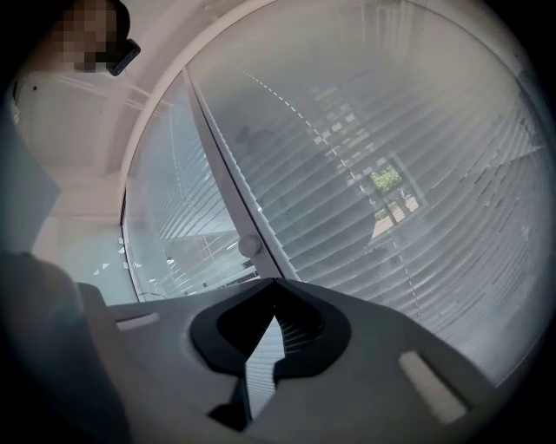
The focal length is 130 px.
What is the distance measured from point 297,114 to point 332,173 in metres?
0.10

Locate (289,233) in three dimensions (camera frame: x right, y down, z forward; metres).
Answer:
(0.013, 0.018, 0.155)

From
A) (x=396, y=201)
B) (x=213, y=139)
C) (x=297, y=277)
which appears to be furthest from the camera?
(x=213, y=139)

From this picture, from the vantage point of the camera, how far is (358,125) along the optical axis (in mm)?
117

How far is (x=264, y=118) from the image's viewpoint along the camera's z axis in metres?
0.17

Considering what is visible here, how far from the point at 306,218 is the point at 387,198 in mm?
90

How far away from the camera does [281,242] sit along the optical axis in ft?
0.52

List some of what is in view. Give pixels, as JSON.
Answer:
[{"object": "post", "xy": [251, 244]}]

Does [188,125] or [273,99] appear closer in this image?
[273,99]

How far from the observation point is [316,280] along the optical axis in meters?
0.14

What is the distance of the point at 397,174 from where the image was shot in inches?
4.09

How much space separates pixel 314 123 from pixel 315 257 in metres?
0.16

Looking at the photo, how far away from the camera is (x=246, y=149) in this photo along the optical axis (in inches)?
7.08

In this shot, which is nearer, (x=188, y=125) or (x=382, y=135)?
(x=382, y=135)

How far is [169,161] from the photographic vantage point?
0.30 metres

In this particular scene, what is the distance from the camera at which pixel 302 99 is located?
142mm

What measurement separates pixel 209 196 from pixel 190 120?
25.0cm

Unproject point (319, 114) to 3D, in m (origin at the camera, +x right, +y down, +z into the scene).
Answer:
(0.051, -0.132, 0.134)
